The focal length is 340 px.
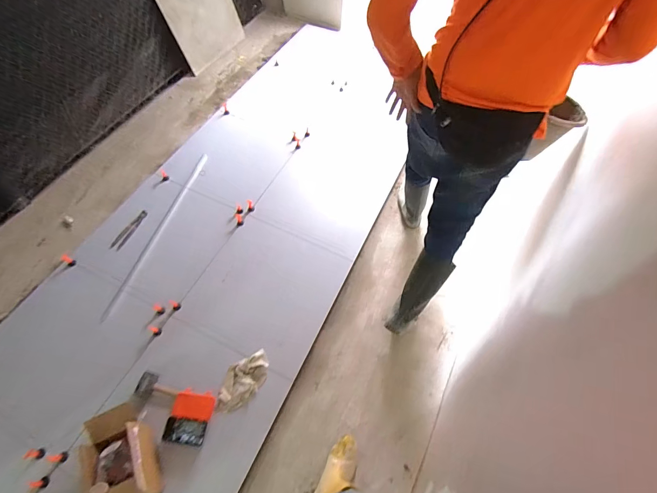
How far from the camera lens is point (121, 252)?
1.603m

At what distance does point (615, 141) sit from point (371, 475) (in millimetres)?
1285

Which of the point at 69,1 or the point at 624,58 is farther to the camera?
the point at 69,1

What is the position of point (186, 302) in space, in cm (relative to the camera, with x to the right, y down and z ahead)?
(-62.6, 24.3, 149.3)

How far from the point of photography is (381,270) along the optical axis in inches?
64.87

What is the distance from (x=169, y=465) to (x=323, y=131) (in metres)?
1.750

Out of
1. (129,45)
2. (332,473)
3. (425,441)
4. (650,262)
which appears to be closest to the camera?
(650,262)

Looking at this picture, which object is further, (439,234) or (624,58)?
(439,234)

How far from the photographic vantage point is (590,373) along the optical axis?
0.605 m

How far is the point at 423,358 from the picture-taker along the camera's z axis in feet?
4.719

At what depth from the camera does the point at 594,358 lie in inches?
24.12

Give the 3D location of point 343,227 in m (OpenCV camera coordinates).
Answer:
(0.076, -0.099, 1.763)

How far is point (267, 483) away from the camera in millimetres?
1192

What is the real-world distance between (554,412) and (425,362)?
0.796m

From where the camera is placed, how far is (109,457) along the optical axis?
1088 mm

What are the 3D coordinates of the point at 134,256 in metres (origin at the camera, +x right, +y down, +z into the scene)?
(-0.915, 0.047, 1.597)

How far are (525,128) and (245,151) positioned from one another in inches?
56.86

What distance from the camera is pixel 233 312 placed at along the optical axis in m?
1.541

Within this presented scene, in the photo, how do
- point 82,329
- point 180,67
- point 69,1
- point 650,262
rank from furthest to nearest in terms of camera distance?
point 180,67, point 69,1, point 82,329, point 650,262

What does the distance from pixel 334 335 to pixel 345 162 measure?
99.7 cm

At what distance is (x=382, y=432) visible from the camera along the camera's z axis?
130.7cm

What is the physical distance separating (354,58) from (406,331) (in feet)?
6.192

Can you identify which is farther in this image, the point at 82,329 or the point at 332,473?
the point at 82,329
